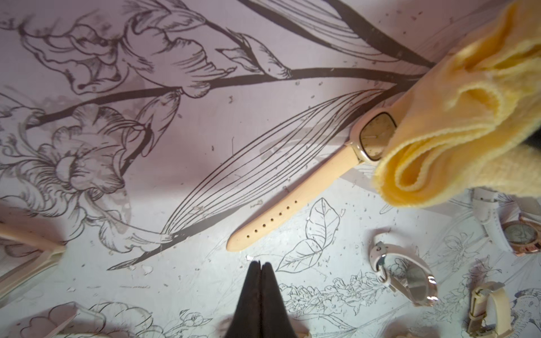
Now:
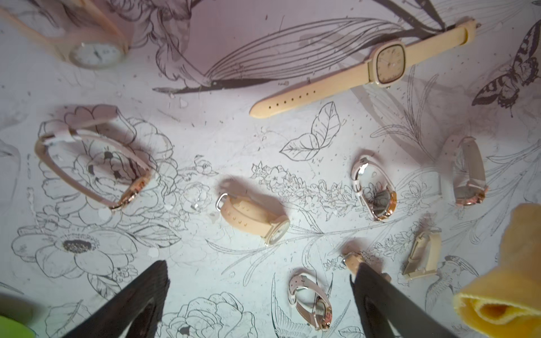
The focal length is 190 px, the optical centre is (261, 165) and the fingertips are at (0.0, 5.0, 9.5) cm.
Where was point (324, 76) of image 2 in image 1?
[302, 178]
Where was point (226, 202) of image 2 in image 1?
out of view
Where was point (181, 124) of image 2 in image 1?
[152, 289]
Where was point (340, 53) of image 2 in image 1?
[314, 147]
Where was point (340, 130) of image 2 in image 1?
[341, 222]
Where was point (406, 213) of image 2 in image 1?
[450, 270]
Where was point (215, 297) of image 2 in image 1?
out of view
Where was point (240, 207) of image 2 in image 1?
out of view
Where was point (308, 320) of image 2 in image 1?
out of view
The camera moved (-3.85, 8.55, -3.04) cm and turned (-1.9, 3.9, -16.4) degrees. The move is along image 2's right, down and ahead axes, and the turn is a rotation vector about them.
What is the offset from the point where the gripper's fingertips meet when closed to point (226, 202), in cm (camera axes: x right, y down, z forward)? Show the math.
Match in image 1: out of view, so can't triangulate
Depth by eye ≈ 17.0 cm
Right of the camera ≈ -3.2 cm
Down from the camera ≈ 3.1 cm
Offset = (right, down, depth) − fingertips = (-3.2, 3.1, 17.0) − (0.0, 5.0, 9.5) = (-3.2, -1.9, 7.5) cm
Between the fingers? no
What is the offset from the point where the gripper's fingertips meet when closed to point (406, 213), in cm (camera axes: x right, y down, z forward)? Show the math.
Match in image 1: (450, 270)
Lens distortion: small
Without the rotation = (450, 270) rotated by (1.9, -3.9, 16.4) degrees = (390, 300)
Shift in y = 300 − 213 = 87 px
Pixels from centre = 300 − 165 = 135 px
Depth = (focal length × move down − pixels from centre × move ahead) / shift = (190 × 8.55 − 135 × (-3.04)) / 87 = (1624.5 − (-410.4)) / 87 = 2034.9 / 87 = 23.4 cm
Right of the camera ≈ 17.9 cm
Down from the camera ≈ 5.5 cm
Offset = (right, down, depth) − fingertips = (17.9, 5.5, 23.4) − (0.0, 5.0, 9.5) = (17.9, 0.5, 13.9) cm
Between the fingers? no
